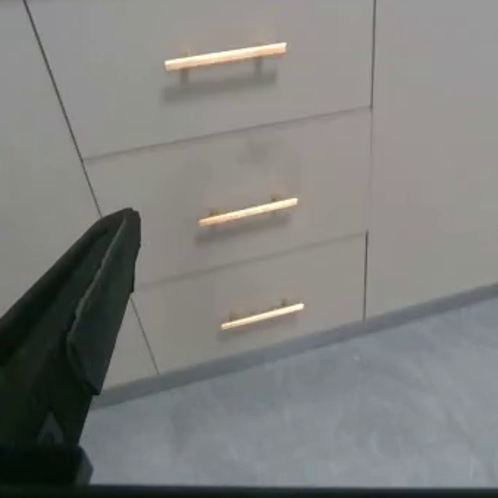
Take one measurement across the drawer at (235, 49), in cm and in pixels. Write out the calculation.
True size ~ 38.1 cm
Endpoints: (52, 66), (371, 38)
Size in pixels = sqrt((371 - 52)**2 + (66 - 38)**2) = 320 px
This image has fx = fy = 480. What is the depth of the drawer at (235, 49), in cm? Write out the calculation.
Distance from the camera = focal length * true size / size in pixels = 480 * 38.1 / 320 = 57.1 cm
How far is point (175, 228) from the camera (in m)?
0.684
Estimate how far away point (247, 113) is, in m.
0.624
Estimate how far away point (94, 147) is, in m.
0.592
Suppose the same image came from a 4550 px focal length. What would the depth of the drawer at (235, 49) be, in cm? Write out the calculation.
Distance from the camera = focal length * true size / size in pixels = 4550 * 38.1 / 320 = 541.7 cm
